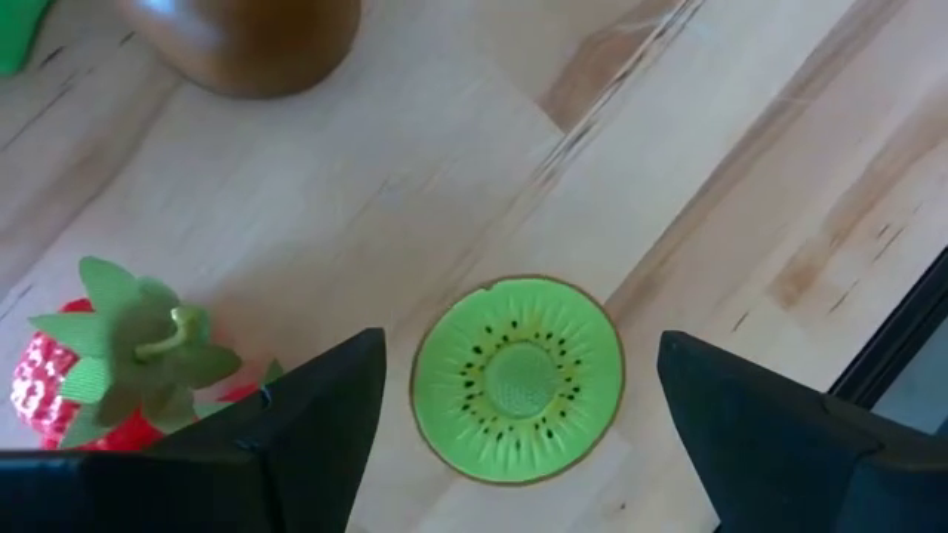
<question>Pushing the strawberry @ (48, 412) in a straight line until it touches the whole kiwi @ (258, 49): which way does the strawberry @ (48, 412) travel in the camera's view, left or right?
A: left
B: right</question>
<answer>B</answer>
<question>If a cloth were dragged sideways across the view toward the right, which would be the final one it met, the strawberry @ (48, 412) or the whole kiwi?
A: the strawberry
B: the whole kiwi</question>
<answer>B</answer>
<question>In a NumPy image array indexed as img[row, col] with row 0 at the top, is the row index of the whole kiwi larger than that of the strawberry @ (48, 412)?
A: no
B: yes</question>
<answer>A</answer>
